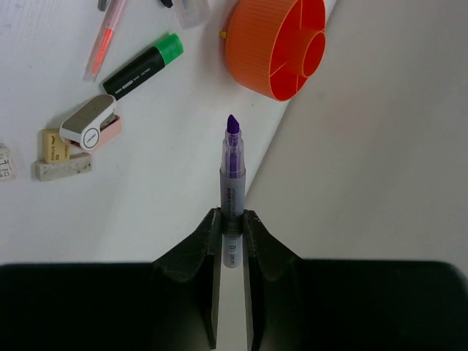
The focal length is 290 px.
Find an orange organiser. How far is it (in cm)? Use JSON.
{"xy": [275, 38], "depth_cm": 34.5}
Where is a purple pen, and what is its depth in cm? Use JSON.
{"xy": [232, 166], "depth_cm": 11.3}
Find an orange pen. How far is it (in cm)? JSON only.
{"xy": [112, 17], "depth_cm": 27.3}
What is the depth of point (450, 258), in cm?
52.1
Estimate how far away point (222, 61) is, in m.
0.433
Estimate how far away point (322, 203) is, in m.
0.642
